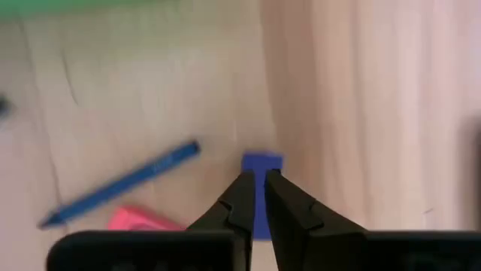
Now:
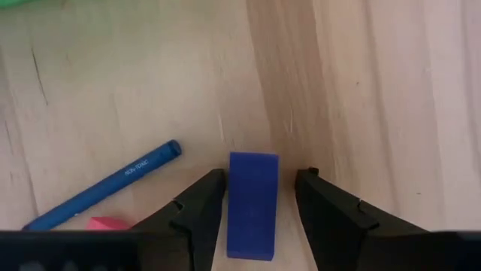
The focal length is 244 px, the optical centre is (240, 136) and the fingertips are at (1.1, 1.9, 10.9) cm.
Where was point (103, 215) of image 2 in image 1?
[125, 203]
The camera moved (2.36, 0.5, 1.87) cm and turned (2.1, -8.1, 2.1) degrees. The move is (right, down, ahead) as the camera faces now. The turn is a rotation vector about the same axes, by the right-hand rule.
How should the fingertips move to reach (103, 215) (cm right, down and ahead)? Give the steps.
Same point in image 1: (125, 203)
Lens distortion: small
With the camera's turn undone = (125, 203) rotated by (-2.1, 8.1, -2.1) degrees = (166, 212)
Parallax in x = 166 - 103 = 63 px
Pixels from centre = 166 - 240 = -74 px
Depth = (focal length * move right - pixels from centre * move ahead) / parallax = (244 * 2.36 - (-74) * 1.87) / 63 = (575.84 - (-138.38)) / 63 = 714.22 / 63 = 11.3 cm
Right of the camera = (x - centre x) * depth / focal length = (103 - 240) * 11.3 / 244 = -6.3 cm
Down from the camera = (y - centre y) * depth / focal length = (215 - 136) * 11.3 / 244 = 3.7 cm
From the fingertips = (right, down, depth) - fingertips = (-6.3, 3.7, 11.3) - (1.1, 1.9, 10.9) = (-7.4, 1.8, 0.4) cm
Would closing now pinch that exact spot? no
